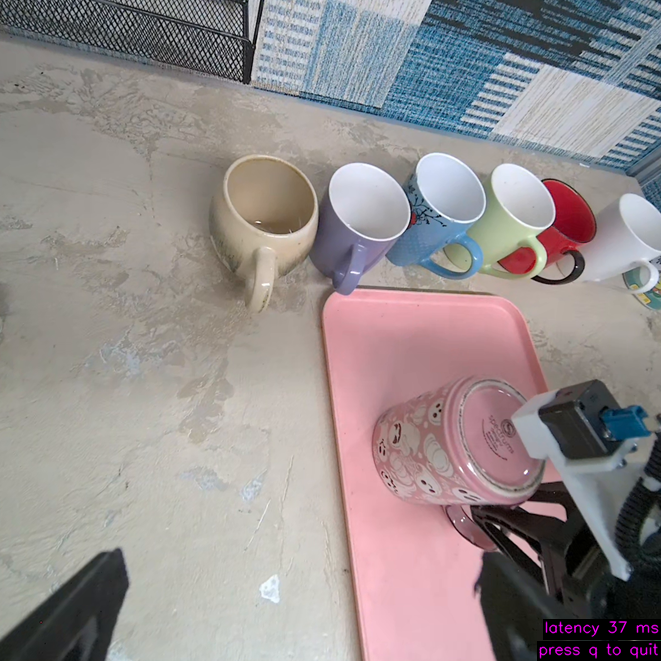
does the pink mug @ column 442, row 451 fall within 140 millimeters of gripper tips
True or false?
False.
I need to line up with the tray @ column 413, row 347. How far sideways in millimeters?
129 right
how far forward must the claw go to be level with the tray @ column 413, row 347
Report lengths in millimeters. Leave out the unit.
297
